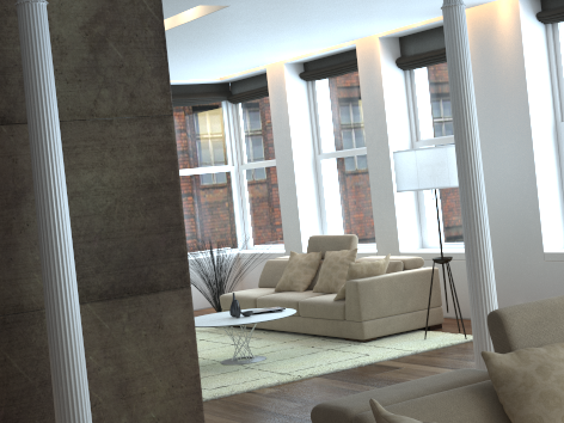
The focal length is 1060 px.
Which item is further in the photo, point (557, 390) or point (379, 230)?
point (379, 230)

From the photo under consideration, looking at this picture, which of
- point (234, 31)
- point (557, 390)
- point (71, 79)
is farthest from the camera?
point (234, 31)

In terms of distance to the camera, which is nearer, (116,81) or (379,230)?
(116,81)

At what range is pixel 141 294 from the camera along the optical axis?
6.00m

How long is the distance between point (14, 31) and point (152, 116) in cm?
91

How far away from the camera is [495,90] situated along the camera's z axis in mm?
10024

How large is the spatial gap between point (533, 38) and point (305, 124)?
3.91m

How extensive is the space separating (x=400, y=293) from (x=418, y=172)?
4.35ft

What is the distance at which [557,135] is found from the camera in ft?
32.4

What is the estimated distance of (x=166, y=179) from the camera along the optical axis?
611cm

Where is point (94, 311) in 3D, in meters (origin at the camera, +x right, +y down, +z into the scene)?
(-1.03, 0.55, 5.84)

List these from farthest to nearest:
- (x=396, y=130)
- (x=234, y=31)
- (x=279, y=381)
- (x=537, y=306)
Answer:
(x=396, y=130) → (x=234, y=31) → (x=279, y=381) → (x=537, y=306)

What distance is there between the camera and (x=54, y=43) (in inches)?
227

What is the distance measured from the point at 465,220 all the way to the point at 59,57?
2909mm

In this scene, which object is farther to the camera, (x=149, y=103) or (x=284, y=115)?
(x=284, y=115)

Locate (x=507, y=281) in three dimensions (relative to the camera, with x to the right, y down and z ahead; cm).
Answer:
(214, 66, 1015)

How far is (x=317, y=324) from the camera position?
1028cm

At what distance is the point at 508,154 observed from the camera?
9966mm

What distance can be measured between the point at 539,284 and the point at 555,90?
5.93 feet

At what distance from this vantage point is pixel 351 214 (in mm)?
12629

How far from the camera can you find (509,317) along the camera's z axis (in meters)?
4.35

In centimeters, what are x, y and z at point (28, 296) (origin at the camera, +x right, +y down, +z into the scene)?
(-135, 45, 563)

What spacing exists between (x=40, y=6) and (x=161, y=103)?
989mm
